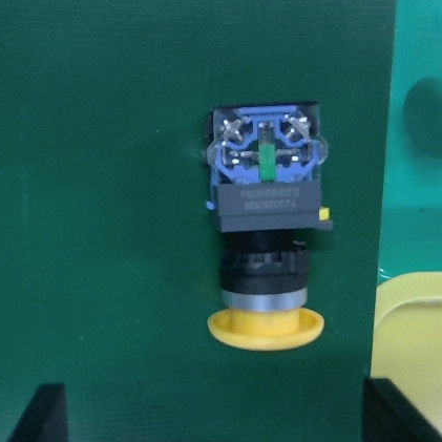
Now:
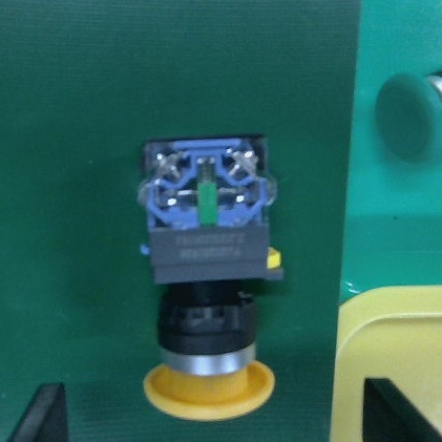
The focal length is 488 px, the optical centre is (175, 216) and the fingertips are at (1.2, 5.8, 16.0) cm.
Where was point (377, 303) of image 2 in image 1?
[407, 287]
